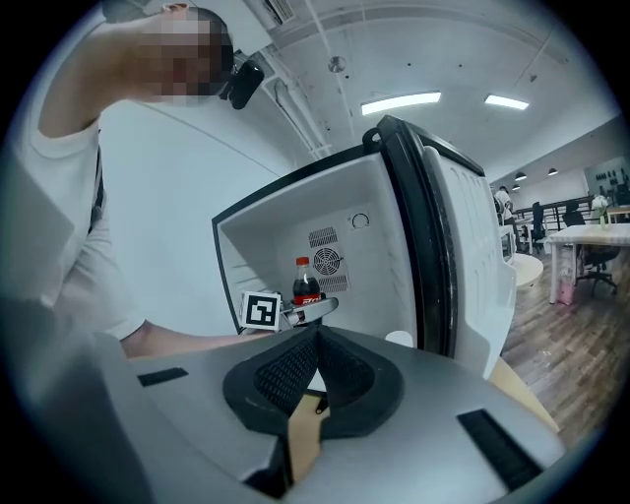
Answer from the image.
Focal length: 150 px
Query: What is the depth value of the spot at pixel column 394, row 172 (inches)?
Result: Looks like 6.5 inches.
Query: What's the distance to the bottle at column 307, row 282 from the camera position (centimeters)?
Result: 32.8 centimeters or so.
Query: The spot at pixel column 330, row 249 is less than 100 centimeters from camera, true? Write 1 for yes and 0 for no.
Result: 1
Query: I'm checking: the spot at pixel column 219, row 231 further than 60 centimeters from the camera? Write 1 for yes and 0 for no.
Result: 0
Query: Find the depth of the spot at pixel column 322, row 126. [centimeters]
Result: About 245.2 centimeters.
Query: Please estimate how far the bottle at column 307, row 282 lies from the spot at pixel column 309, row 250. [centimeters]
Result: ~15.2 centimeters
